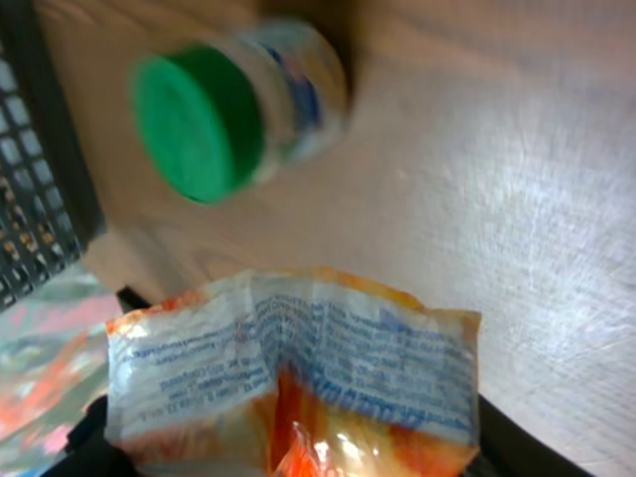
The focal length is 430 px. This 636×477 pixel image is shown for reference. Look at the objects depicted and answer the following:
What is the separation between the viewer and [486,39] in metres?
0.166

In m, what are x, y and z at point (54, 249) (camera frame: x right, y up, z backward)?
(-0.327, -0.014, -0.511)

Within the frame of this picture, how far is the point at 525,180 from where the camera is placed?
18.3 centimetres

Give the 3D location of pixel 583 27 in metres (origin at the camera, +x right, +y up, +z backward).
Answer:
(0.087, 0.070, -0.146)

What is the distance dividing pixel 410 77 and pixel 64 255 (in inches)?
19.73

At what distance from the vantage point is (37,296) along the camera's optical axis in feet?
2.986

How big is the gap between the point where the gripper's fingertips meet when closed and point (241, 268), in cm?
29.0

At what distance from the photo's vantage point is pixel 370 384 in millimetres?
67

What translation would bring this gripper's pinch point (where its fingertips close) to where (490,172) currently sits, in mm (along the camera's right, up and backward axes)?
(81, 63, -95)

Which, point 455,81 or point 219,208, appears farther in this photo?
point 219,208

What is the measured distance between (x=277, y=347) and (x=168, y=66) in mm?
136

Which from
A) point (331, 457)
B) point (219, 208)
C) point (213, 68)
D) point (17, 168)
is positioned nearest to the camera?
point (331, 457)

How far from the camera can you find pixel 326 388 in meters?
0.067

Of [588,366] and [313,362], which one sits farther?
[588,366]

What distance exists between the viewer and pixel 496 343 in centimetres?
23.4

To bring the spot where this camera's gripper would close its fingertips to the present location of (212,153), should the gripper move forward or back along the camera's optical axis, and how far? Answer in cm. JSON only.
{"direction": "forward", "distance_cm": 7.8}

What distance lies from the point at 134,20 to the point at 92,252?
0.498 m

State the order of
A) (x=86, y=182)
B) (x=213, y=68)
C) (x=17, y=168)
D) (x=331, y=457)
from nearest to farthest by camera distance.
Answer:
(x=331, y=457)
(x=213, y=68)
(x=17, y=168)
(x=86, y=182)

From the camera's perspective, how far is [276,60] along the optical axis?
18.0 centimetres

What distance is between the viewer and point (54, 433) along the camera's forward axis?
41.73 inches

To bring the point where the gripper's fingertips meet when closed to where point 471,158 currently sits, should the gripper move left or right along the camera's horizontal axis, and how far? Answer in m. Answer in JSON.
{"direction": "right", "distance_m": 0.073}

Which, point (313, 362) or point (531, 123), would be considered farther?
point (531, 123)

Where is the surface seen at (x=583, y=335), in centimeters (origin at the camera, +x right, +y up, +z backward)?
(11.9, -4.4, -20.0)

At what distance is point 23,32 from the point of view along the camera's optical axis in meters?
0.400

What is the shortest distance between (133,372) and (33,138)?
487 mm

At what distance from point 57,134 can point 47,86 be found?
0.052 metres

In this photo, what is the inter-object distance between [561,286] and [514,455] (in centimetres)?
15.8
